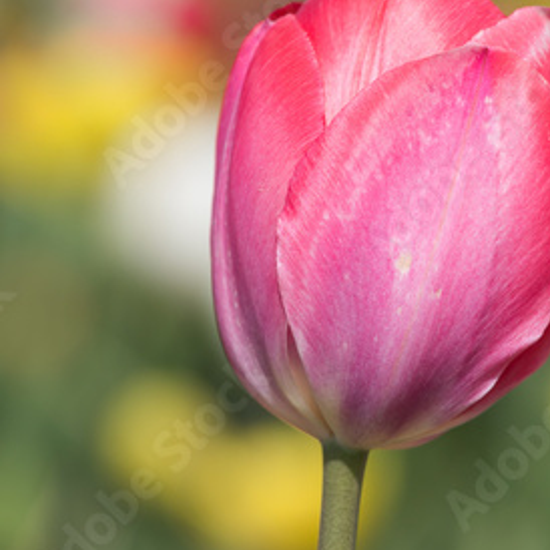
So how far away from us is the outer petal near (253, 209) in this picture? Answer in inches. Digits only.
11.9

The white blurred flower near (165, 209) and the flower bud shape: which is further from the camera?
white blurred flower

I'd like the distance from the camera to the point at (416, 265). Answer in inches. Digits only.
11.6

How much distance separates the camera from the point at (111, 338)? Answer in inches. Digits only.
24.9

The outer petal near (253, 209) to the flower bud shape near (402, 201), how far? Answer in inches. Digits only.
0.8

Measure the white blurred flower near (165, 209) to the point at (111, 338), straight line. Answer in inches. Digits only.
1.7

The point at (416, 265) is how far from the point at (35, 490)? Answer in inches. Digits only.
12.5

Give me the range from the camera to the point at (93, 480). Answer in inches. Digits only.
23.4

